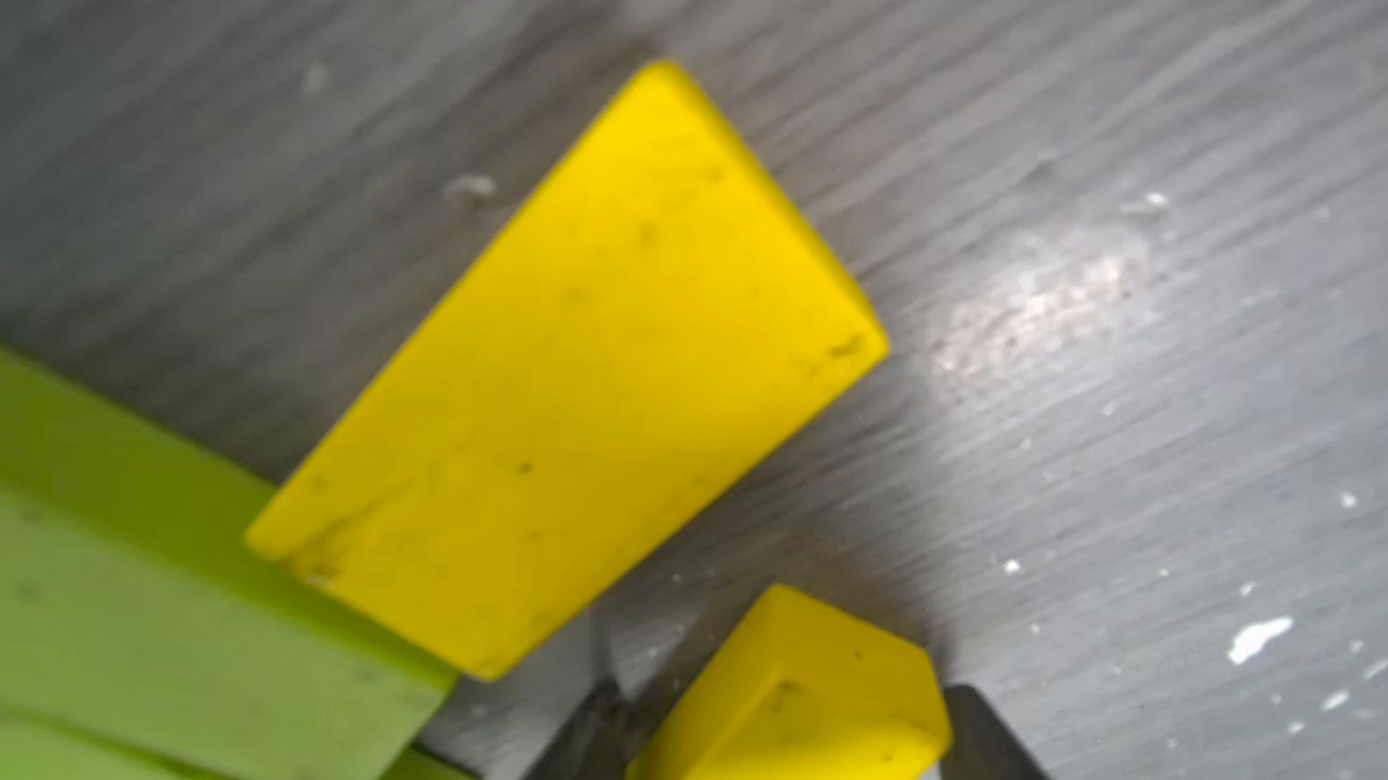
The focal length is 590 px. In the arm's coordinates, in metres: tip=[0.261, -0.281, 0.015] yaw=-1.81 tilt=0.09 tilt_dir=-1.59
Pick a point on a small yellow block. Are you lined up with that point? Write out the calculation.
Small yellow block: at (781, 761)
Going straight down, the gripper lands at: (772, 725)
Gap right in the picture ≈ 0.000 m
Gap up in the picture ≈ 0.012 m, after correcting for the viewing angle (in raw pixels, the point is below the landing spot)
Picture right, in the arm's axes = (cos(yaw), sin(yaw)) = (cos(-1.81), sin(-1.81)) = (-0.237, -0.972)
Picture up, in the arm's axes = (-sin(yaw), cos(yaw)) = (0.972, -0.237)
Move = gap right × picture right + gap up × picture up = 0.000 × (-0.237, -0.972) + 0.012 × (0.972, -0.237) = (0.012, -0.003) m
New position = tip + move = (0.261, -0.281) + (0.012, -0.003) = (0.273, -0.284) m
Distance to move = √(0.012² + (-0.003)²) = 0.012 m
Lined up (within 0.02 m)? 0.012 < 0.02, so yes
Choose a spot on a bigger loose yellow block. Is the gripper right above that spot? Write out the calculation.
Bigger loose yellow block: at (579, 377)
Going straight down, the gripper lands at: (772, 725)
Gap right in the picture ≈ -0.018 m
Gap up in the picture ≈ 0.066 m
Picture right, in the arm's axes = (cos(yaw), sin(yaw)) = (cos(-1.81), sin(-1.81)) = (-0.237, -0.972)
Picture up, in the arm's axes = (-sin(yaw), cos(yaw)) = (0.972, -0.237)
Move = gap right × picture right + gap up × picture up = -0.018 × (-0.237, -0.972) + 0.066 × (0.972, -0.237) = (0.068, 0.002) m
New position = tip + move = (0.261, -0.281) + (0.068, 0.002) = (0.329, -0.279) m
Distance to move = √(0.068² + 0.002²) = 0.068 m
Lined up (within 0.02 m)? 0.068 ≥ 0.02, so no
